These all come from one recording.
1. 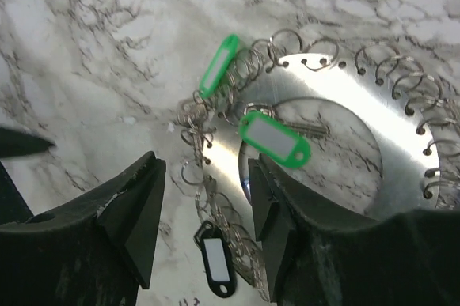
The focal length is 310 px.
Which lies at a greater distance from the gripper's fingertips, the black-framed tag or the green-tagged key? The black-framed tag
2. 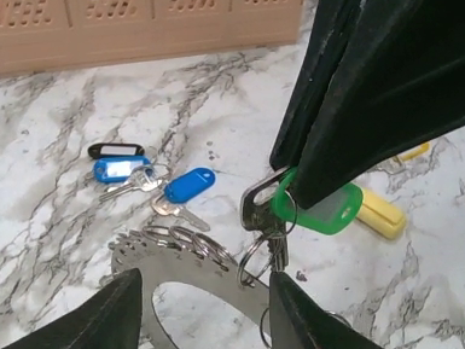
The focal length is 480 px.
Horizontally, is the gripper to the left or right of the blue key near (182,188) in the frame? Right
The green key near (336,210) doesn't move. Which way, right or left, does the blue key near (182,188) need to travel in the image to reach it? Right
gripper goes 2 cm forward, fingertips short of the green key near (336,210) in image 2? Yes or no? Yes
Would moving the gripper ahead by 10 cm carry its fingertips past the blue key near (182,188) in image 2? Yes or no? No
